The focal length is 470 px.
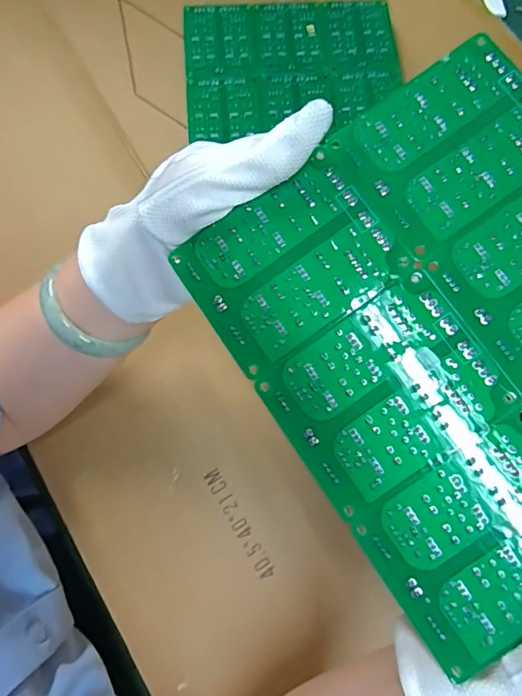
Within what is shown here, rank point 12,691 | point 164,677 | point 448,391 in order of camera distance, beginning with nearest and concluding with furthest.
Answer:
point 448,391 < point 12,691 < point 164,677

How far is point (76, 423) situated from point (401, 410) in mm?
292

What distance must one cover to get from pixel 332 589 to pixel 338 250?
0.913ft

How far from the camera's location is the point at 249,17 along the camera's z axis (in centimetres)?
44.9

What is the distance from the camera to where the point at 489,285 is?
7.66 inches

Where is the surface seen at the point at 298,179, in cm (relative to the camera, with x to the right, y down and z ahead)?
(1.7, -7.7, 20.7)

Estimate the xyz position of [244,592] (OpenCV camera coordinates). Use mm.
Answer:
(-11, 183, 379)

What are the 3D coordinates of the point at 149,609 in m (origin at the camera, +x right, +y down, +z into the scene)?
(-0.082, 0.192, 0.374)

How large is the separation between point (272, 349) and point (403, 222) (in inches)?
3.15

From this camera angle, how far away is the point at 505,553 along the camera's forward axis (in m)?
0.189

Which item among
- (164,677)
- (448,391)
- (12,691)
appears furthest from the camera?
(164,677)

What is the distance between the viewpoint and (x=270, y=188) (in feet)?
0.683

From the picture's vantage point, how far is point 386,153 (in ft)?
0.667

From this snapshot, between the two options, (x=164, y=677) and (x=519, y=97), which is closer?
(x=519, y=97)

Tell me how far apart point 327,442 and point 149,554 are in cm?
24.2

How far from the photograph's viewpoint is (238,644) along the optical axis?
0.372m

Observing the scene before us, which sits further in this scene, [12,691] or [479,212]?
[12,691]

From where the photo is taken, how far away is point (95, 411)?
1.320 ft

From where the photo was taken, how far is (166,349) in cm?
40.5

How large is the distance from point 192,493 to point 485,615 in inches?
9.70

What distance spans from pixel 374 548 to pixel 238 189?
0.160 metres

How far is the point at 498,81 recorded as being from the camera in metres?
0.197

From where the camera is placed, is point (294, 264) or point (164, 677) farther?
point (164, 677)
